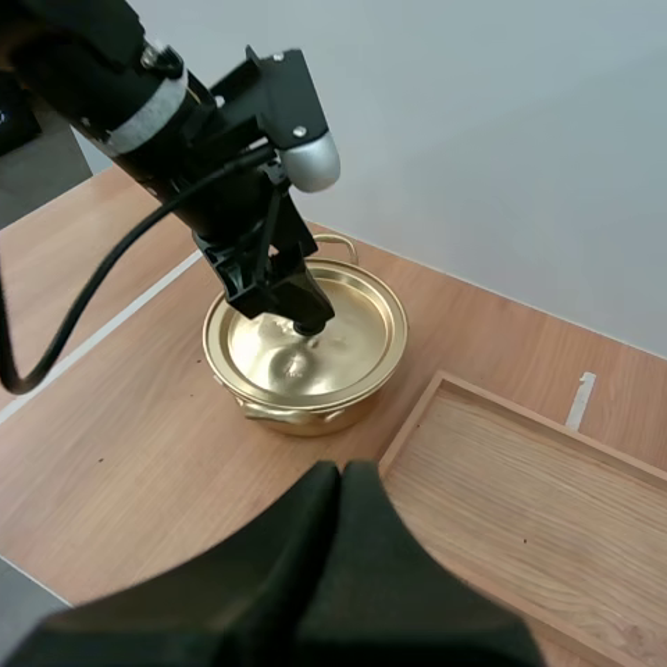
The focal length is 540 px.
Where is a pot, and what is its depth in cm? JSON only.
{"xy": [305, 385], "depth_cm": 42.1}
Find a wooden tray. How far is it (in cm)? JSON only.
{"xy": [575, 534], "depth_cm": 41.9}
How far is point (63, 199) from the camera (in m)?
0.668
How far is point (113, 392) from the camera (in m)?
0.487
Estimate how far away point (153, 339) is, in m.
0.531
